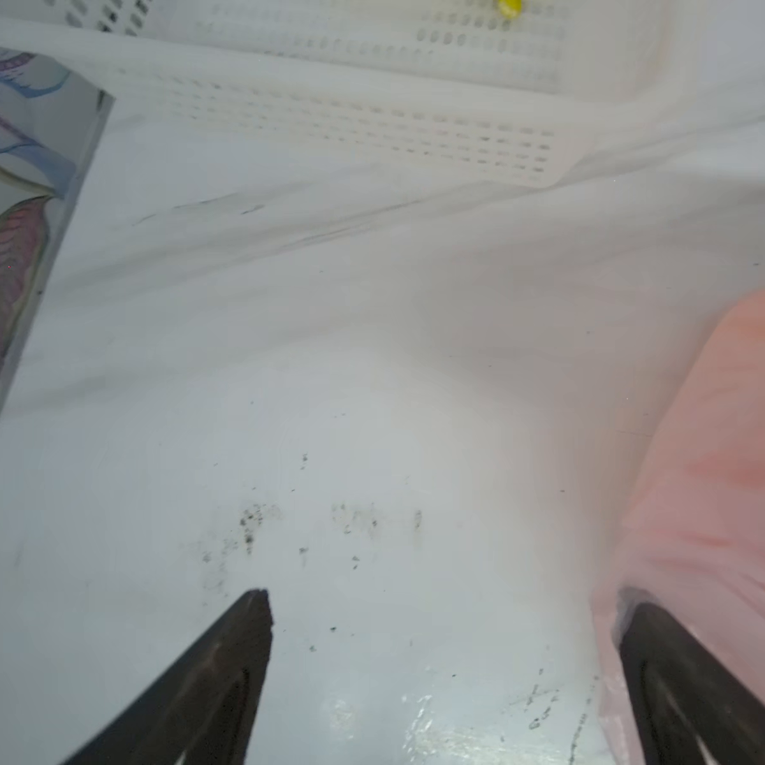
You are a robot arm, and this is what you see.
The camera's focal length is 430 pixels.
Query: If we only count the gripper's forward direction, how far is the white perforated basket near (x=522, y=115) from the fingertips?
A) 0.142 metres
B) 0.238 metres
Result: A
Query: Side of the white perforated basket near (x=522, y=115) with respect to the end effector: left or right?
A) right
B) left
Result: A
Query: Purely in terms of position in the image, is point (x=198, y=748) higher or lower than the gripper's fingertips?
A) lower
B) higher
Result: A
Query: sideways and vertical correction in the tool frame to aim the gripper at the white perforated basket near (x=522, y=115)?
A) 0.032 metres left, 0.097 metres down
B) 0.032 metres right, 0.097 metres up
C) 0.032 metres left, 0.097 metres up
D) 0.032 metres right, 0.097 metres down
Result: B
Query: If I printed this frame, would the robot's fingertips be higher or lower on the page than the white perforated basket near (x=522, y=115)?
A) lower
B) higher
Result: A
